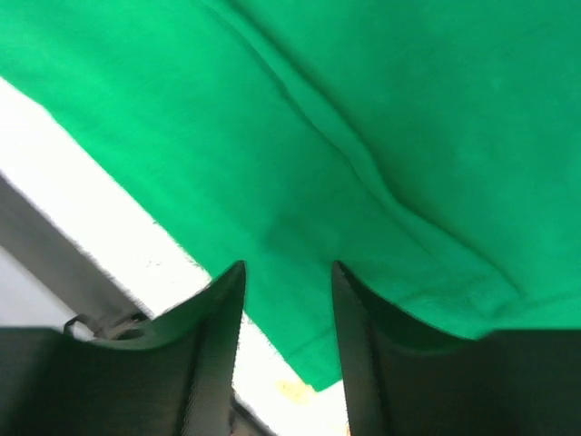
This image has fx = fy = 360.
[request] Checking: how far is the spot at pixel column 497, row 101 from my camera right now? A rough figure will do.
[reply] approximately 10 cm
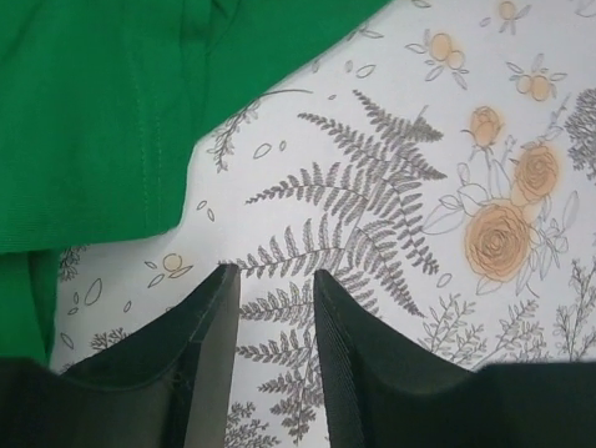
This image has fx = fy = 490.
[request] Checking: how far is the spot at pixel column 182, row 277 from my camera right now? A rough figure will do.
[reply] approximately 20 cm
